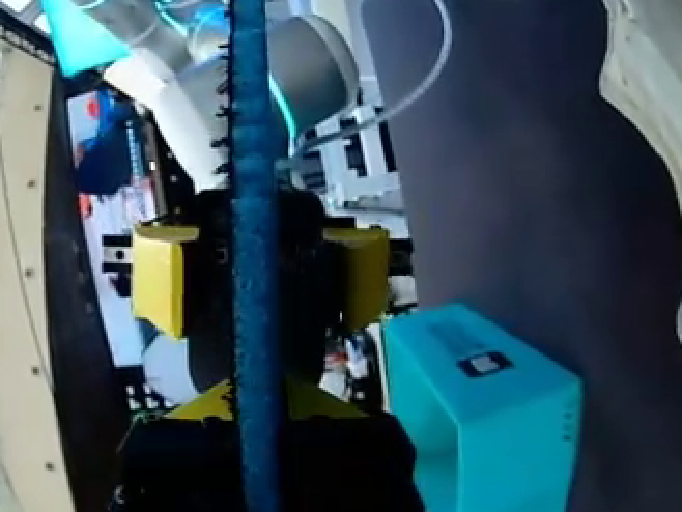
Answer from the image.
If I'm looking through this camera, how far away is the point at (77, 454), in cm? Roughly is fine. Close to 495 cm.
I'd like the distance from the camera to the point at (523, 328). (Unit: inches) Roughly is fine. Estimated at 20 in.
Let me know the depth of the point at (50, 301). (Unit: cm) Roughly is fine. It's 500 cm away.
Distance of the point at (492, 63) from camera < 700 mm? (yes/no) Yes.
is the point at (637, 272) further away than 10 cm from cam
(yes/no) Yes.
